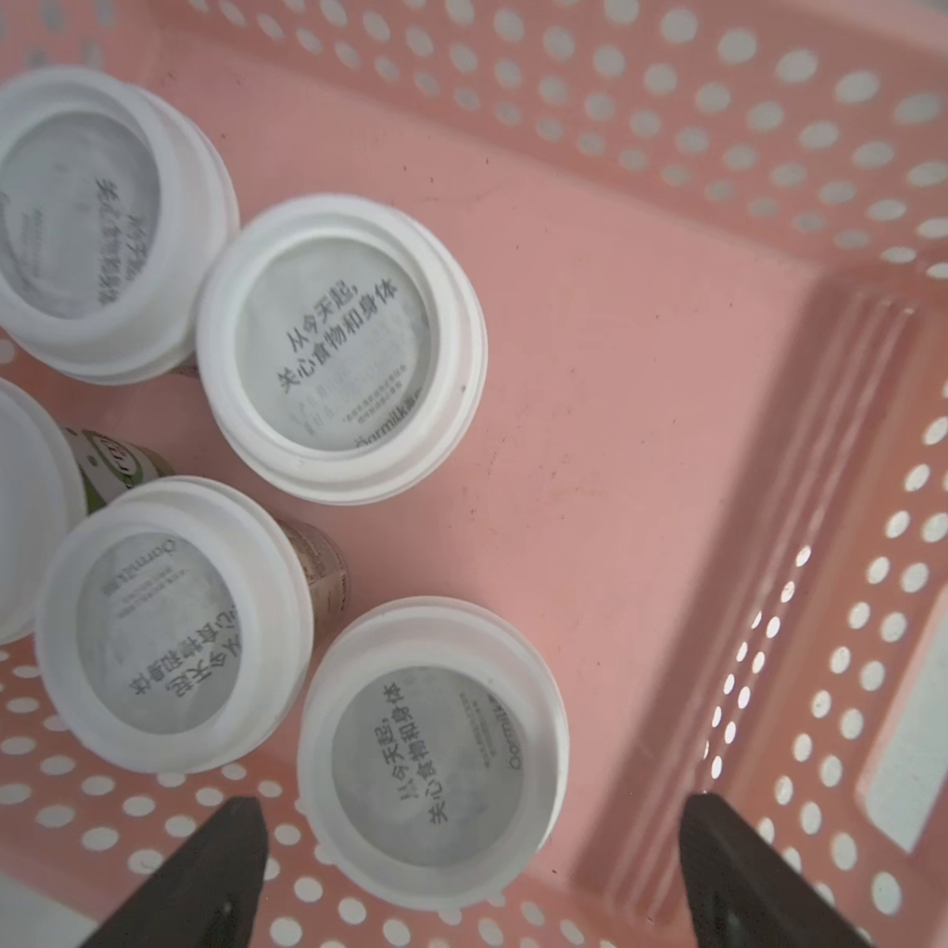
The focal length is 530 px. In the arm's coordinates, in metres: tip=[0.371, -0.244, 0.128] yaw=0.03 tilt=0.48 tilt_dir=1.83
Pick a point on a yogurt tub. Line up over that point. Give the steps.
Yogurt tub: at (434, 725)
Where the gripper would land: (460, 712)
Error right in the picture ~ -0.006 m
Error up in the picture ~ -0.004 m
Picture right, in the arm's axes = (cos(yaw), sin(yaw)) = (cos(0.03), sin(0.03)) = (1.000, 0.030)
Picture up, in the arm's axes = (-sin(yaw), cos(yaw)) = (-0.030, 1.000)
Move = error right * picture right + error up * picture up = -0.006 * (1.000, 0.030) + (-0.004) * (-0.030, 1.000) = (-0.006, -0.004) m
Target = tip + move = (0.371, -0.244) + (-0.006, -0.004) = (0.365, -0.248) m
Length of the move = sqrt((-0.006)**2 + (-0.004)**2) = 0.007 m
Already lined up (within 0.02 m)? 0.007 < 0.02, so yes
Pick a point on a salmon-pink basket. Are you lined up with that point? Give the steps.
Salmon-pink basket: at (798, 225)
Where the gripper would land: (460, 712)
Error right in the picture ~ 0.108 m
Error up in the picture ~ 0.135 m
Picture right, in the arm's axes = (cos(yaw), sin(yaw)) = (cos(0.03), sin(0.03)) = (1.000, 0.030)
Picture up, in the arm's axes = (-sin(yaw), cos(yaw)) = (-0.030, 1.000)
Move = error right * picture right + error up * picture up = 0.108 * (1.000, 0.030) + 0.135 * (-0.030, 1.000) = (0.104, 0.138) m
Target = tip + move = (0.371, -0.244) + (0.104, 0.138) = (0.475, -0.106) m
Length of the move = sqrt(0.104**2 + 0.138**2) = 0.173 m
Lined up (within 0.02 m)? 0.173 >= 0.02, so no
